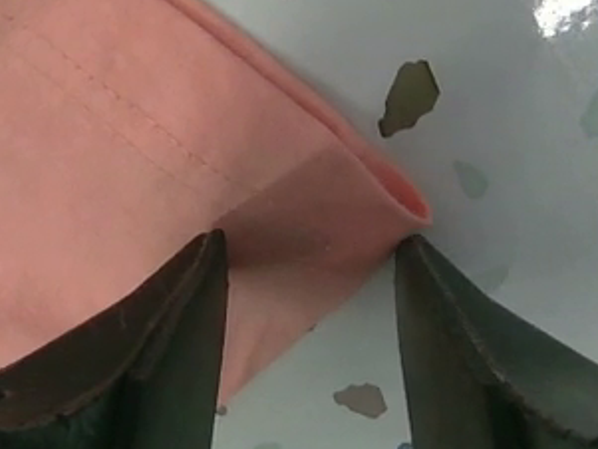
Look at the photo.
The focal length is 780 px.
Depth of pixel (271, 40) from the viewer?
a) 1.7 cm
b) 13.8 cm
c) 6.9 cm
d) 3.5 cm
b)
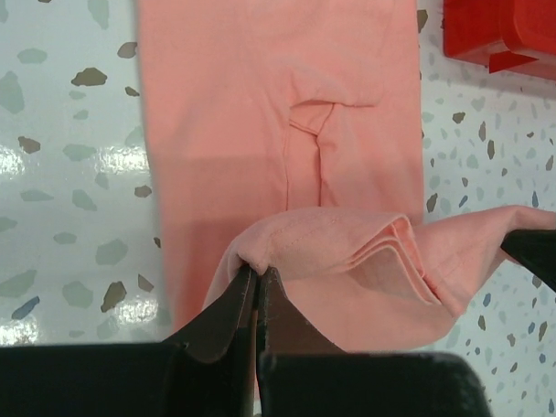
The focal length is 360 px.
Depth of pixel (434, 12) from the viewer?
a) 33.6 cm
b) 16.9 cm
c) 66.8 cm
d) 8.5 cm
a)
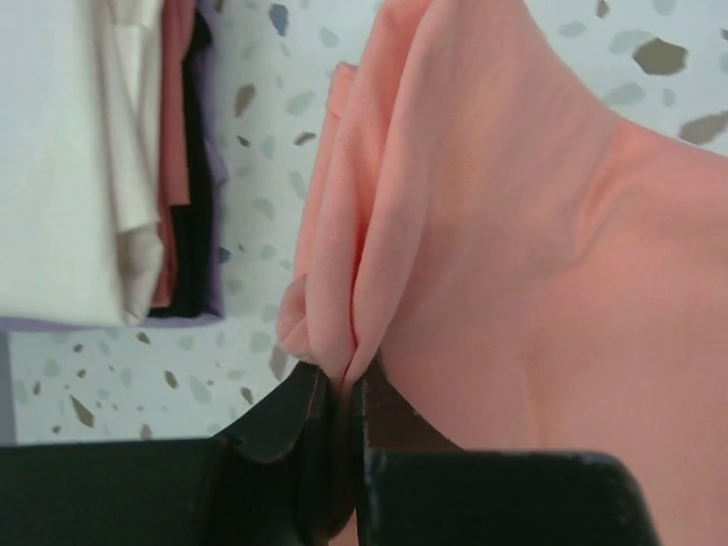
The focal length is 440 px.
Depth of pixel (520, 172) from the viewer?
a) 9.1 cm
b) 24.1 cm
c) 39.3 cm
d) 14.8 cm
d)
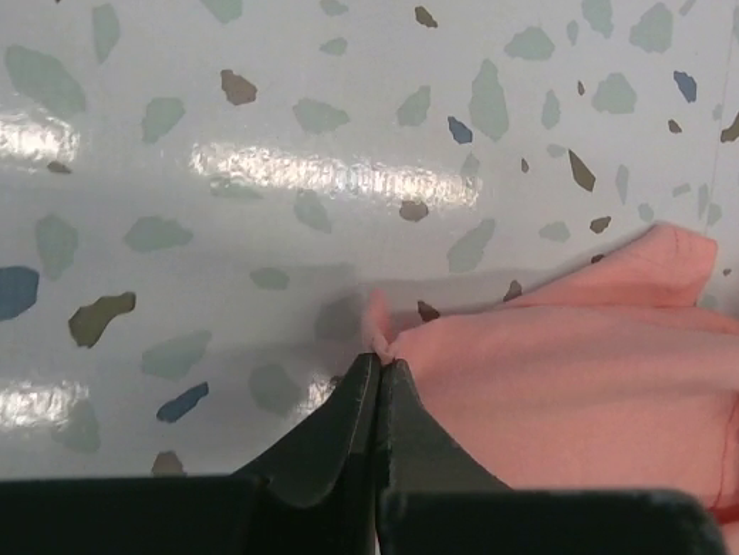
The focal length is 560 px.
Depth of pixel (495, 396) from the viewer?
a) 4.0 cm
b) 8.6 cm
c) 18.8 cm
c)
